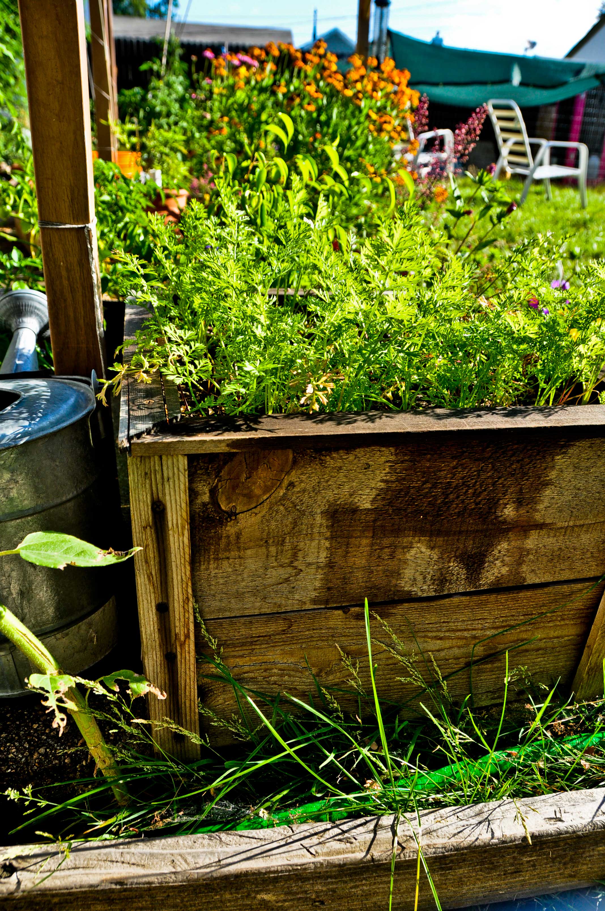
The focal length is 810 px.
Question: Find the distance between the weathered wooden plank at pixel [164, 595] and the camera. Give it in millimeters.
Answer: Roughly 1056 millimeters.

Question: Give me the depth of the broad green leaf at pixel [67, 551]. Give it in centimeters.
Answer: Roughly 93.1 centimeters.

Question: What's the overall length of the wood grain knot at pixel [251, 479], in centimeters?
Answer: Roughly 11.5 centimeters.

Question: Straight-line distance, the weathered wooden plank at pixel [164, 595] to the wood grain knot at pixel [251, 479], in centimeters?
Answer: Roughly 19.3 centimeters.

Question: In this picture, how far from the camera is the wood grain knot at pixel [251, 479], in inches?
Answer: Roughly 40.6 inches.

